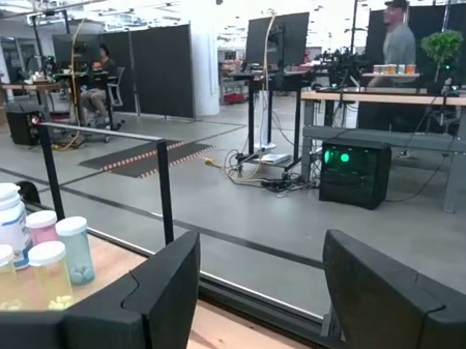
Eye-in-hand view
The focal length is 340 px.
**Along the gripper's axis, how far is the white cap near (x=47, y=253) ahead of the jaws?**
Approx. 5.3 inches

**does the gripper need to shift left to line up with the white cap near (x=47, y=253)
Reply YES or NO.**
YES

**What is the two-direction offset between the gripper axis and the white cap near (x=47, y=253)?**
Left by 6.2 inches / down by 3.4 inches

